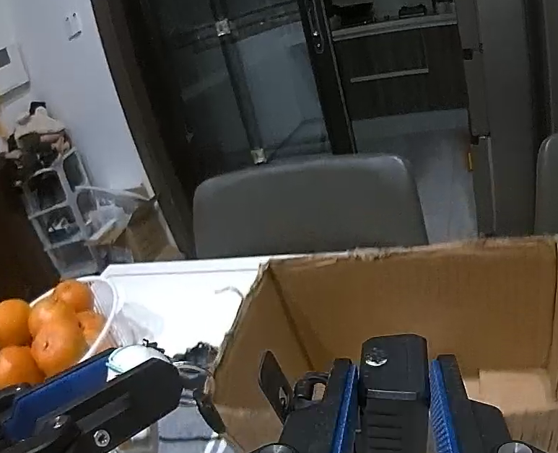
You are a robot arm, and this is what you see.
Can you measure the point at (x=19, y=129) to the point at (x=429, y=97) (feet)? No need to be exact. Reply in plain English.
Around 9 ft.

Tell me the depth offset from the point at (x=351, y=342) to the point at (x=429, y=97). (Unit: feet) No need to be exact. Reply in plain English.
About 9 ft.

Does the point at (x=138, y=244) lie farther from the camera than the point at (x=389, y=26)?
no

How much distance separates the camera from the point at (x=444, y=208) (feet)? No need to be exact. Reply in plain English.
About 7 ft.

Compute the depth of the point at (x=19, y=129) in camera coordinates. (Unit: feet) No need to be exact. Reply in plain English.
5 ft, roughly.

Estimate how far from the lens the point at (x=364, y=57) is. (Unit: feet) No need to be exact. Reply in plain English.
About 10 ft.

